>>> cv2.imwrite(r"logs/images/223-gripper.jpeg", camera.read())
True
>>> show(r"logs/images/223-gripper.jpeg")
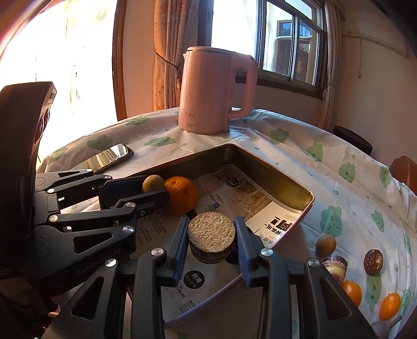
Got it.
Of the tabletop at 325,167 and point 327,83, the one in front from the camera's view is the tabletop at 325,167.
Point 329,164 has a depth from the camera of 28.1 centimeters.
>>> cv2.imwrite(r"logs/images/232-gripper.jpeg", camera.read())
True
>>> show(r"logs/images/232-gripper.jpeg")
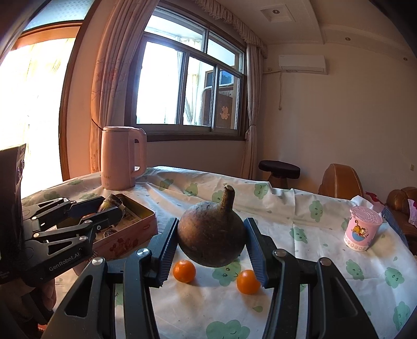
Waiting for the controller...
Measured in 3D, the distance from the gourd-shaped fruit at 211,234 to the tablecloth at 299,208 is 38.3 centimeters.
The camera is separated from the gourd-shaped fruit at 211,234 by 9.1 centimeters.
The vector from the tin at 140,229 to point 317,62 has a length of 279.7 centimeters.
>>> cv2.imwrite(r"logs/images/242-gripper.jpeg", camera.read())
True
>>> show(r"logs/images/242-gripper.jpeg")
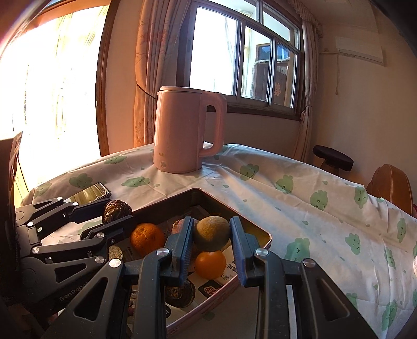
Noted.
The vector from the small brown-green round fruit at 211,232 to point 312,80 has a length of 238.7 centimeters.
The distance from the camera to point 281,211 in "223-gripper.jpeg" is 19.0 centimeters.
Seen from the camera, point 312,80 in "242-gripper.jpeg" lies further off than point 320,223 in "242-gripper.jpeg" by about 125.4 centimeters.
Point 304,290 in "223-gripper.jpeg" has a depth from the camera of 5.2 centimeters.
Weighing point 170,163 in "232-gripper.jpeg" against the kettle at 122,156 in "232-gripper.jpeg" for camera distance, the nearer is the kettle at 122,156 in "232-gripper.jpeg".
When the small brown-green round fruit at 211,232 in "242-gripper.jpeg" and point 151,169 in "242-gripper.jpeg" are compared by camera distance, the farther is point 151,169 in "242-gripper.jpeg".
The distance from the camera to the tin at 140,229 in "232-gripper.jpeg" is 26.4 centimeters.
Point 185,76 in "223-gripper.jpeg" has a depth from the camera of 31.8 centimeters.
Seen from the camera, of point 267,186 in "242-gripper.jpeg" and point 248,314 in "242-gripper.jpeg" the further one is point 267,186 in "242-gripper.jpeg".
